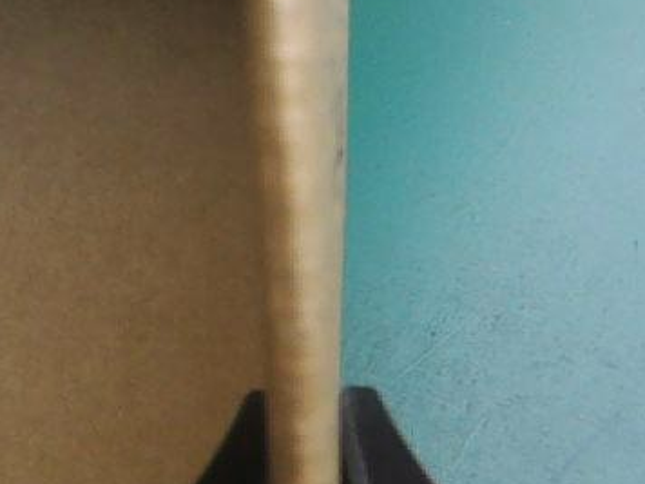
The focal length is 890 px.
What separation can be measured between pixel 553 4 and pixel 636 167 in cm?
12.4

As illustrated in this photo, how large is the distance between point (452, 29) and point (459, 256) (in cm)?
15.6

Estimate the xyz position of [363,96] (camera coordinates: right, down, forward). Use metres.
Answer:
(0.024, -0.087, 0.535)

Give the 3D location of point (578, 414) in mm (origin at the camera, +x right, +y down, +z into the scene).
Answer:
(123, 83, 439)

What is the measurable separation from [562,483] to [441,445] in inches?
2.27

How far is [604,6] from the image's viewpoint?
54.9 cm

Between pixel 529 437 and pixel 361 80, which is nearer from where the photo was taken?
pixel 529 437

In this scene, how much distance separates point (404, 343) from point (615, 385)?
10.3cm

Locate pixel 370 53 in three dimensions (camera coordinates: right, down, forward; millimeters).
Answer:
(30, -116, 549)

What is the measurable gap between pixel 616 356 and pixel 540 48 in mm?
195

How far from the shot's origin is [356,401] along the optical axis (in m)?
0.116

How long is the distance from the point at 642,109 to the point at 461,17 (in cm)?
12.3

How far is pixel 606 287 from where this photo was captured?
466 millimetres

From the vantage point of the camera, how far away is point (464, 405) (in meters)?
0.445

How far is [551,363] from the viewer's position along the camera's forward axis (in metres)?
0.451

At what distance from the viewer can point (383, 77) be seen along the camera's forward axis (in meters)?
0.541

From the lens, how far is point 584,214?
0.486m

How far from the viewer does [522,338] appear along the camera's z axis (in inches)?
18.02

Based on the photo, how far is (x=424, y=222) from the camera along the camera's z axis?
0.493 metres
